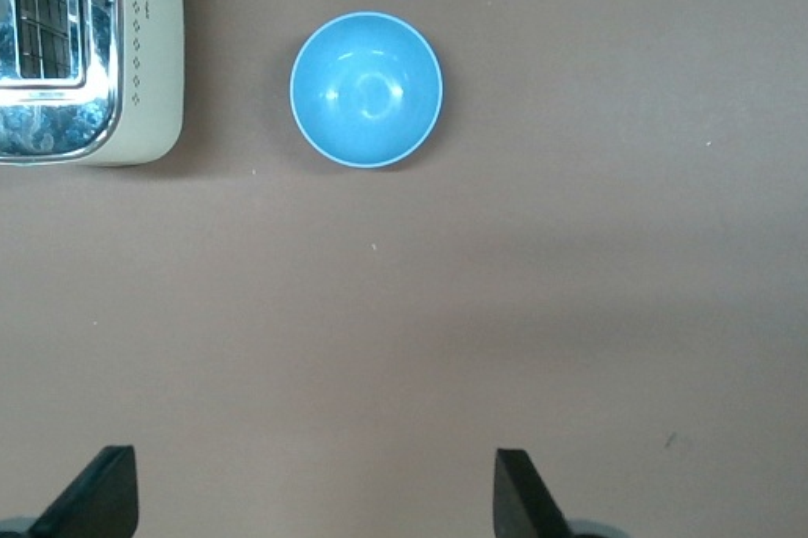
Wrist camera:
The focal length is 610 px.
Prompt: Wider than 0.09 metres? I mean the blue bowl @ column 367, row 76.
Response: Yes.

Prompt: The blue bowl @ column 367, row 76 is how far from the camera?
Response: 0.578 metres.

